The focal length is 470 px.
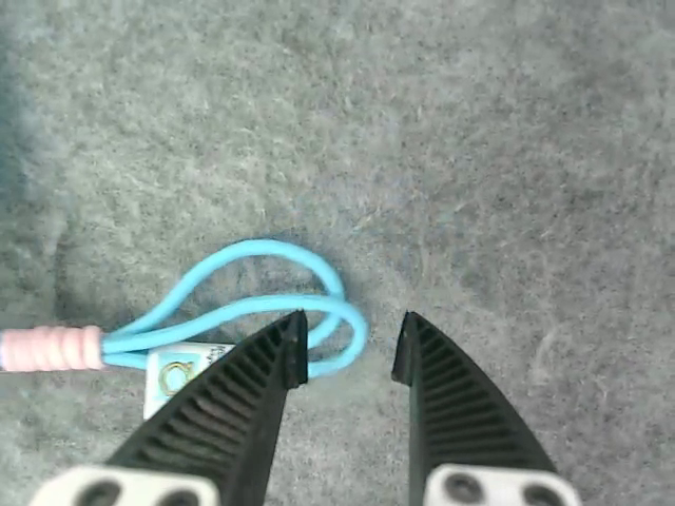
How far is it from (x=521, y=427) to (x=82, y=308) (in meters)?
0.162

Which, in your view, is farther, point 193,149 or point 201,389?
point 193,149

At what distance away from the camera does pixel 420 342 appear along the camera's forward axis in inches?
4.72

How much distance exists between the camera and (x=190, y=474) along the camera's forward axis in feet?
0.254

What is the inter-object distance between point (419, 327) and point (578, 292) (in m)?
0.090

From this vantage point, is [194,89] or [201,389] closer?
[201,389]

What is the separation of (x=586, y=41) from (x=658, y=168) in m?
0.055

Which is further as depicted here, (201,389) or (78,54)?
(78,54)

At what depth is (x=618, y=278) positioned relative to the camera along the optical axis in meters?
0.183

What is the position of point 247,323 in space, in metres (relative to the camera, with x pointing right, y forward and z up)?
(-0.038, 0.182, -0.027)

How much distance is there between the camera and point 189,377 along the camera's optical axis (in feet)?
0.573

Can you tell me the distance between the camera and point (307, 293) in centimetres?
18.2

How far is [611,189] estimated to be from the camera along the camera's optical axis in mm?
181

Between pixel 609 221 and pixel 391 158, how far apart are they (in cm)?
8.6

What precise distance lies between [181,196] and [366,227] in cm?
7.1

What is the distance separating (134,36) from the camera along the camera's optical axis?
178mm

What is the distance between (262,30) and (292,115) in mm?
33

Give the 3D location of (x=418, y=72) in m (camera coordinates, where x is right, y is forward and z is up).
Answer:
(0.026, 0.178, 0.068)

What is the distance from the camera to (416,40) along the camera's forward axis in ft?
0.584

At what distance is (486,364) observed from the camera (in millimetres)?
184

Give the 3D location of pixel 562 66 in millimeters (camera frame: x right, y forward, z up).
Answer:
(80, 179, 70)
